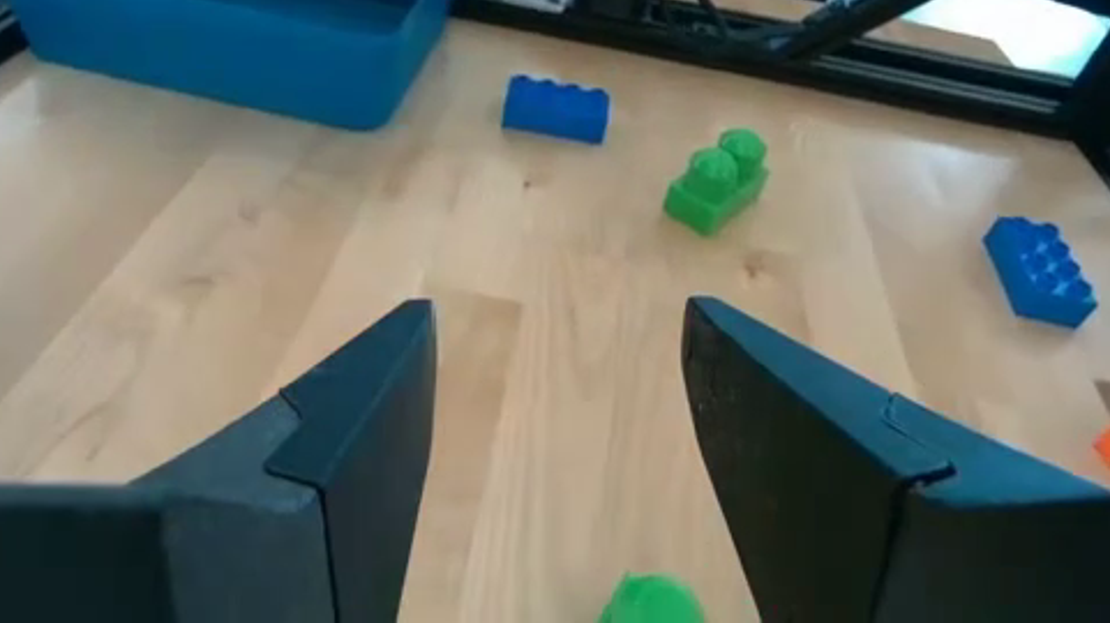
Q1. Up or down in the image: which way must the small blue studded plastic brick @ (1048, 291) move to reach the blue block @ (552, 107)? Return JSON.
A1. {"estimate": "up"}

Q2. Across the image, toward the small blue studded plastic brick @ (1048, 291), which way does the blue block @ (552, 107) need to go? Left or right? Return JSON.
A2. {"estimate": "right"}

Q3. is the small blue studded plastic brick @ (1048, 291) too wide for a gripper opening of 2 centimetres? Return JSON.
A3. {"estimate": true}

